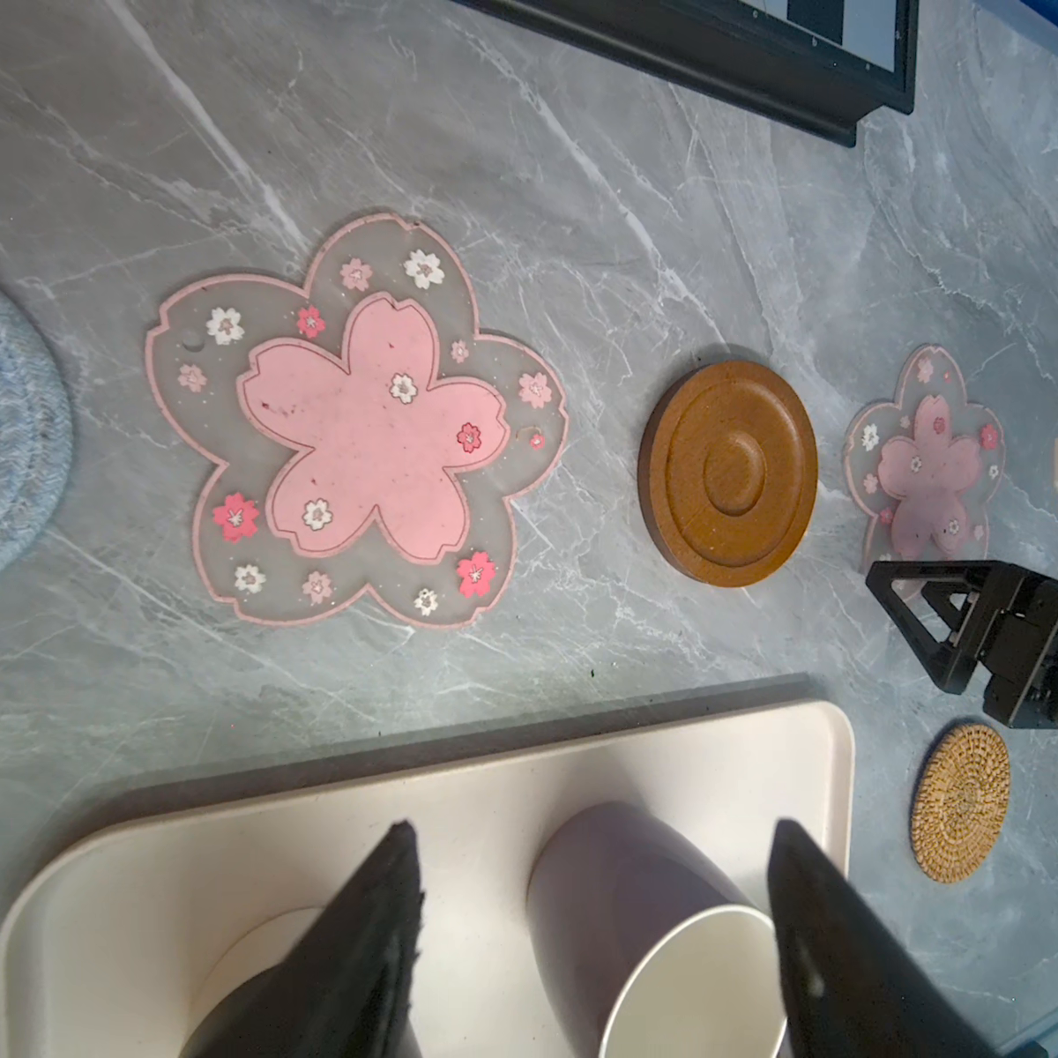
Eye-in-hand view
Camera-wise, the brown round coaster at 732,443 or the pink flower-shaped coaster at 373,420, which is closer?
pink flower-shaped coaster

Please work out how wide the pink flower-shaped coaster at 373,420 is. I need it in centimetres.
13.9

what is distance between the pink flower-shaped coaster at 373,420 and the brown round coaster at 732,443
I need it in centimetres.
17.5

